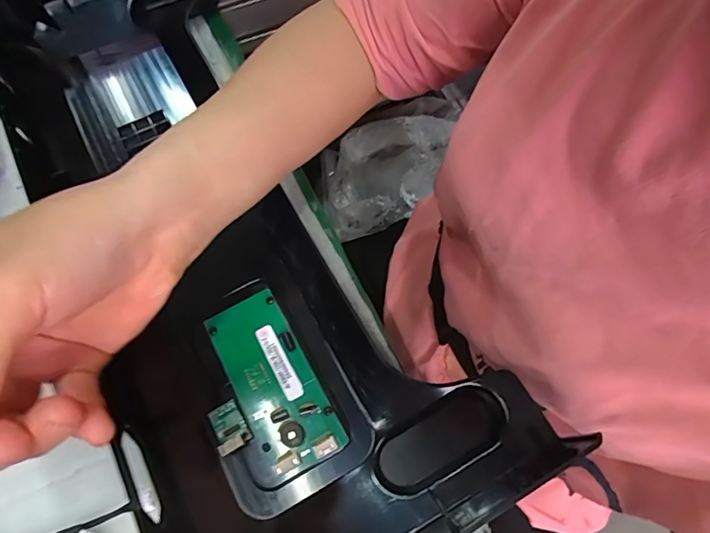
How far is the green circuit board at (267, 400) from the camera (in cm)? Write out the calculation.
Opposite edges: (213, 316), (299, 474)
Actual size ≈ 11.0 cm
Size in the image = √((299 - 213)² + (474 - 316)²) = 180 px
Focal length ≈ 480 px
Distance = focal length × actual size / size in the image = 480 × 11.0 / 180 = 29.3 cm
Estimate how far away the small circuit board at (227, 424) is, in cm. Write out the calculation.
Opposite edges: (217, 407), (237, 449)
Actual size ≈ 2.8 cm
Size in the image = √((237 - 217)² + (449 - 407)²) = 47 px
Distance = focal length × actual size / size in the image = 480 × 2.8 / 47 = 28.6 cm
